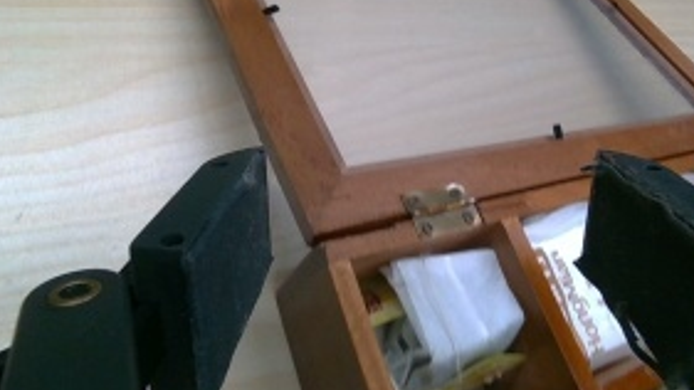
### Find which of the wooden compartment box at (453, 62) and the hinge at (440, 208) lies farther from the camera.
the wooden compartment box

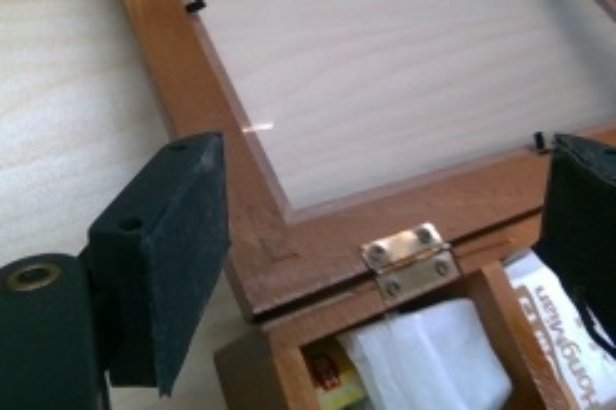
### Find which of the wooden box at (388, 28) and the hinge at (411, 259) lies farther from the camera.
the wooden box

